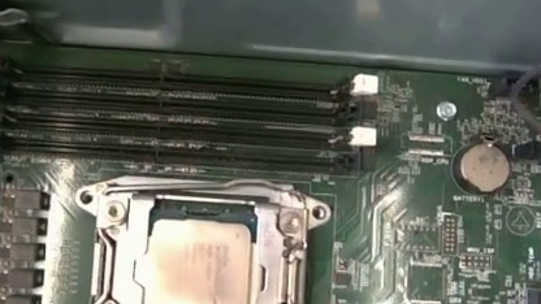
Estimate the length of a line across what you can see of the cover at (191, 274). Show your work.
Real size ≈ 8.3 cm
Opposite edges: (91, 270), (305, 280)
Apparent size = √((305 − 91)² + (280 − 270)²) = 214 px
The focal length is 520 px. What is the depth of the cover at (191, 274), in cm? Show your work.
Depth = focal length × real size ÷ apparent size = 520 × 8.3 ÷ 214 = 20.2 cm
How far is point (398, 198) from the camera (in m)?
0.212
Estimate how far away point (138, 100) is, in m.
0.209
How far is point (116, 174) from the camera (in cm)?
20.9
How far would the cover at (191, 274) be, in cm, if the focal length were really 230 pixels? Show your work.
Depth = focal length × real size ÷ apparent size = 230 × 8.3 ÷ 214 = 8.9 cm
